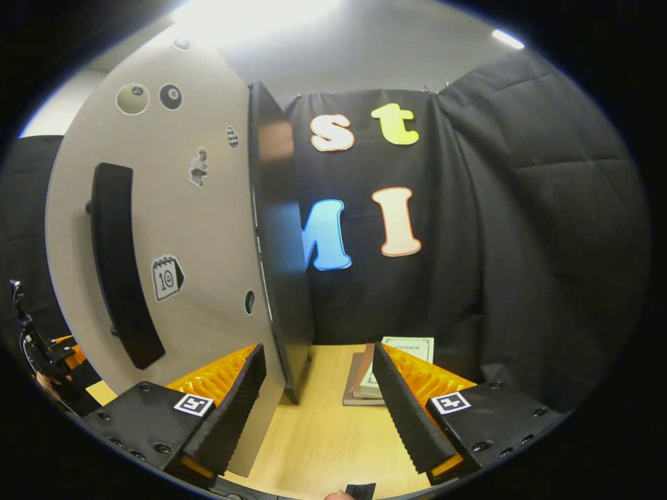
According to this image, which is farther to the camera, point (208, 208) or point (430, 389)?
point (208, 208)

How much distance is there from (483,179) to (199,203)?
2.821 ft

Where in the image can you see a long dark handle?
(123,264)

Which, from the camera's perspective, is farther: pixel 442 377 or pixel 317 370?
pixel 317 370

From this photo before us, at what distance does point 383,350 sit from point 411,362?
2.2 cm

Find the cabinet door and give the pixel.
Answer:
(171, 229)

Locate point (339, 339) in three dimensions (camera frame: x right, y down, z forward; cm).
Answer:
(3.0, 42.7, 86.4)

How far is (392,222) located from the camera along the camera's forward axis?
2.742ft

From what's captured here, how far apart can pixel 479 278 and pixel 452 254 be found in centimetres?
15.6

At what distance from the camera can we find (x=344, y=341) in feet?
2.83

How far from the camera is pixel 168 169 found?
16.6 centimetres

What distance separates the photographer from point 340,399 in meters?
0.48

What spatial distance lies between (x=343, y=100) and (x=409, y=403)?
1.20 meters

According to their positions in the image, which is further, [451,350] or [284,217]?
[451,350]

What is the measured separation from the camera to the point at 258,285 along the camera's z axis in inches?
14.48

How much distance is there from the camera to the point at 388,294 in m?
0.84

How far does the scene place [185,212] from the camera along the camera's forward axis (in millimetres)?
201

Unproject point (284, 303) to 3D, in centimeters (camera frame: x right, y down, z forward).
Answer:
(-10.1, 12.8, 44.4)

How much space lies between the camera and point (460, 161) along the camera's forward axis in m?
0.72
